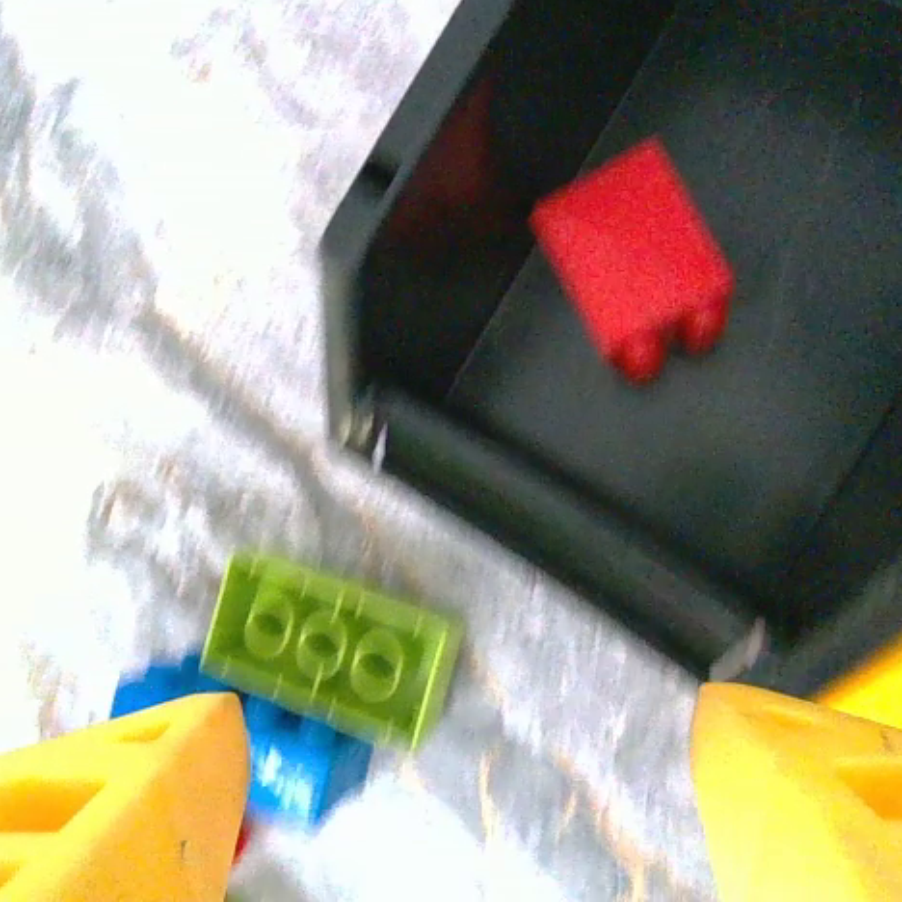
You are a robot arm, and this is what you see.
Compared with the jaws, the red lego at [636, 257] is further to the right in the image.
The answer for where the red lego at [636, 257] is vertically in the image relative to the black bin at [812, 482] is up.
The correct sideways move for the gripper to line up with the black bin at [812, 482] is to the right.
